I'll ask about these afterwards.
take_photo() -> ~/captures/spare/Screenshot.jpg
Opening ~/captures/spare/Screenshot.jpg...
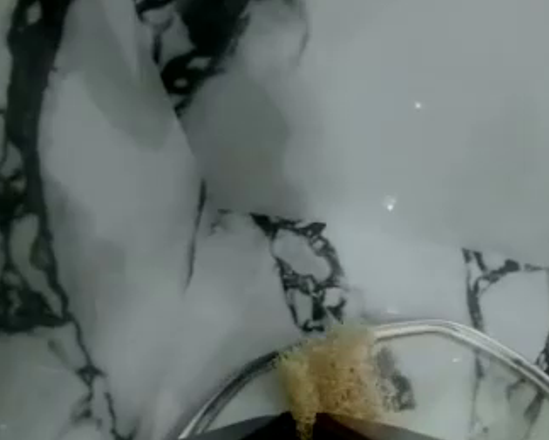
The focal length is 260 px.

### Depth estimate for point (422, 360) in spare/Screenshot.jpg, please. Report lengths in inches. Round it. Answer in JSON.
{"result_in": 5}

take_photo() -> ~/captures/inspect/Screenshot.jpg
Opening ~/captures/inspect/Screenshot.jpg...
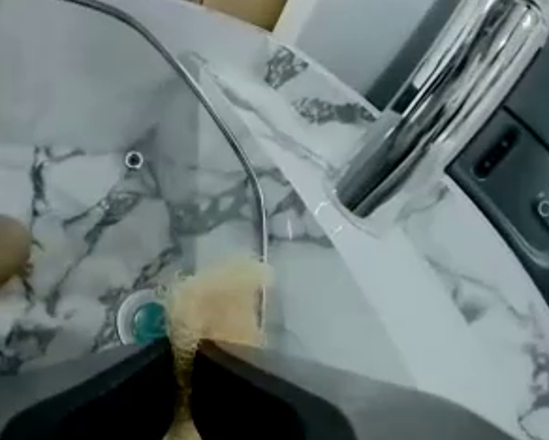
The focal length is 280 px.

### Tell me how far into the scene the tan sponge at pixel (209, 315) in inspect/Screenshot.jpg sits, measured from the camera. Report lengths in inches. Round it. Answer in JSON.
{"result_in": 4}

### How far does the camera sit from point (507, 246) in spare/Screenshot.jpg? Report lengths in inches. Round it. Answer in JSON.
{"result_in": 6}

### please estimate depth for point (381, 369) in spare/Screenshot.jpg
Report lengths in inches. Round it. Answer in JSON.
{"result_in": 5}

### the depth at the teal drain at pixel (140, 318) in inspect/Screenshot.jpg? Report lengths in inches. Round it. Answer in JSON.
{"result_in": 7}

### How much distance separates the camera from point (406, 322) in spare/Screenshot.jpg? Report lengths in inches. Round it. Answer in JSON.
{"result_in": 5}

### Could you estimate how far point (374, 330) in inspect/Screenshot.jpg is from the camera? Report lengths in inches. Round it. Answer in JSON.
{"result_in": 5}

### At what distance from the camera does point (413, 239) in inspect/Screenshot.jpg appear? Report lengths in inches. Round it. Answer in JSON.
{"result_in": 7}

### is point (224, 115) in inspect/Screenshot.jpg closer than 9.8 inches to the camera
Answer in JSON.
{"result": true}

